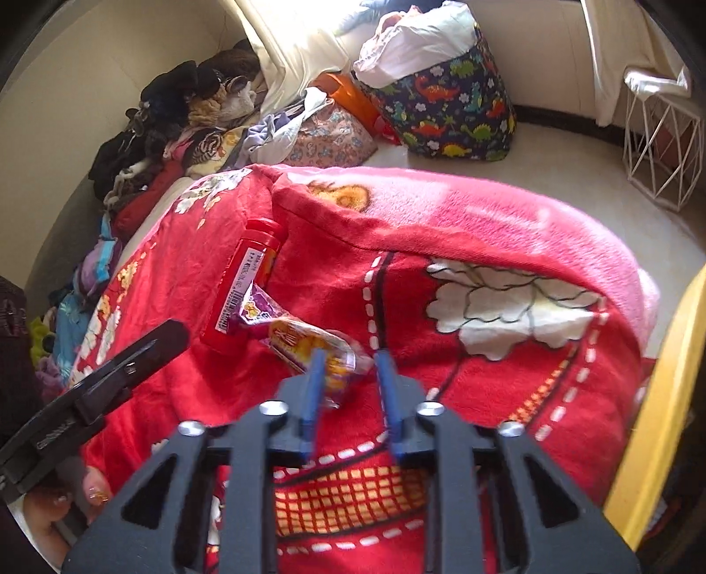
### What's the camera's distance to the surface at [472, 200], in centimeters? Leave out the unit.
15.0

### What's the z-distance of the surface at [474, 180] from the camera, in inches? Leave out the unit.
6.6

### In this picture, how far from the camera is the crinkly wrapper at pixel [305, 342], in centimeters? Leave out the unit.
13.1

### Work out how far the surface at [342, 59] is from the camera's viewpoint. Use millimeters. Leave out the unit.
1074

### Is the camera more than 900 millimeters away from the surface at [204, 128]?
yes

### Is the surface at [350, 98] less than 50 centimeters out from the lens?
no

